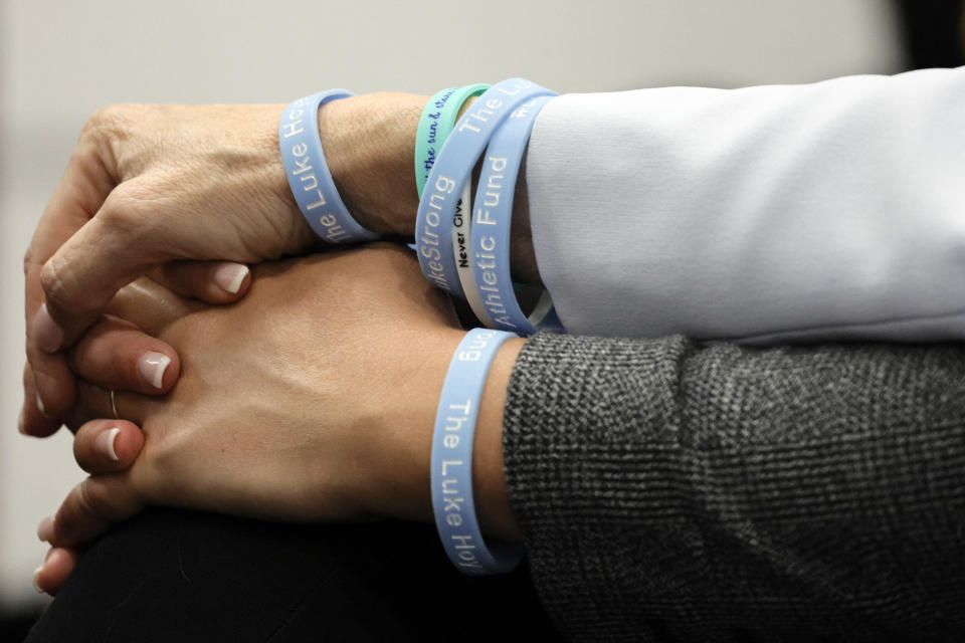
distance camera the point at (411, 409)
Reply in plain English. It's roughly 33.9 cm from the lens.
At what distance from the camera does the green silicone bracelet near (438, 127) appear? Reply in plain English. The green silicone bracelet near (438, 127) sits about 36.3 cm away.
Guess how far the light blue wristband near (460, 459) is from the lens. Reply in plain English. Roughly 32.4 cm from the viewpoint.
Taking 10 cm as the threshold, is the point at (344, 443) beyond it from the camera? Yes
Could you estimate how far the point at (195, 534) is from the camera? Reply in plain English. Estimated at 35.9 cm.
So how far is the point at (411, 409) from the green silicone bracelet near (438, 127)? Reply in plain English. roughly 8.2 cm
